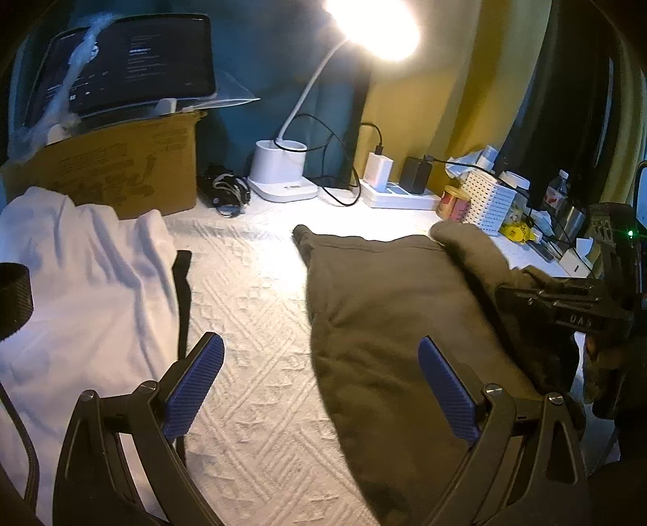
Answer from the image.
> From this vantage point, how far off is the spot at pixel <267, 226>?
A) 0.158m
B) 0.283m
C) 0.507m
B) 0.283m
> what depth is the spot at pixel <187, 121> at
A) 0.142m
B) 0.207m
C) 0.098m
D) 0.067m
B) 0.207m
> Figure out whether the spot at pixel <382, 240> or the spot at pixel <520, 153> is nearer the camera.
A) the spot at pixel <520, 153>
B) the spot at pixel <382, 240>
B) the spot at pixel <382, 240>
> Distance of the spot at pixel <343, 315> from the lens?
A) 0.204m
B) 0.103m
A) 0.204m
> So how far away from us is the spot at pixel <179, 166> in this picture?
A) 0.126m
B) 0.241m
C) 0.066m
B) 0.241m
> Need depth of the spot at pixel <339, 61> from the camera.
A) 0.183m
B) 0.285m
B) 0.285m
